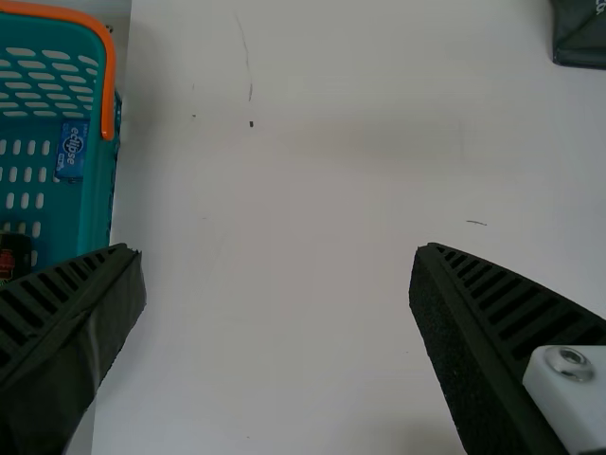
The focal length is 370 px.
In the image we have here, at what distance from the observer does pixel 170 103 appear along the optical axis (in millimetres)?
376

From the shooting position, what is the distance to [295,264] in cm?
36.1

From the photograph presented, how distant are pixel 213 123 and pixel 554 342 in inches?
14.10

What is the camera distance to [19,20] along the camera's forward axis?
329 mm

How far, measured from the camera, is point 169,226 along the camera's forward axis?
1.163ft

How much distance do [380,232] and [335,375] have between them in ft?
0.48

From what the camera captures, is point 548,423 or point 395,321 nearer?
point 548,423

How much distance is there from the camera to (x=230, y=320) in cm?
34.5

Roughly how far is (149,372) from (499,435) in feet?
1.08

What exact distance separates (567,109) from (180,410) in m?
0.52

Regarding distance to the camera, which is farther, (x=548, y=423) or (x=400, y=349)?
(x=400, y=349)

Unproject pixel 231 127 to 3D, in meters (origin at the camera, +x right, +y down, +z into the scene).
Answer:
(-0.073, -0.096, 0.378)

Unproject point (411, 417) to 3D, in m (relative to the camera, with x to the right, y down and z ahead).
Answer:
(0.103, 0.186, 0.348)

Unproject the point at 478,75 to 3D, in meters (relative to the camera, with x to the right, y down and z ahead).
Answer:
(0.200, -0.166, 0.417)

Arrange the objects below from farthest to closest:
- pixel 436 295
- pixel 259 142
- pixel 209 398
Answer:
pixel 259 142, pixel 209 398, pixel 436 295

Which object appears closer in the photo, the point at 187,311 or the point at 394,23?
the point at 187,311

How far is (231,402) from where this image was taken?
0.33 meters

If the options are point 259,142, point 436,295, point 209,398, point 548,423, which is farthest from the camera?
point 259,142

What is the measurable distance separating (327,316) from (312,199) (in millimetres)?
115

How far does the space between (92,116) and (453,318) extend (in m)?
0.32

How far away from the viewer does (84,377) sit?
8.0cm

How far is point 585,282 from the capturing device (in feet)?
1.28

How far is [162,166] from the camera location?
0.36m
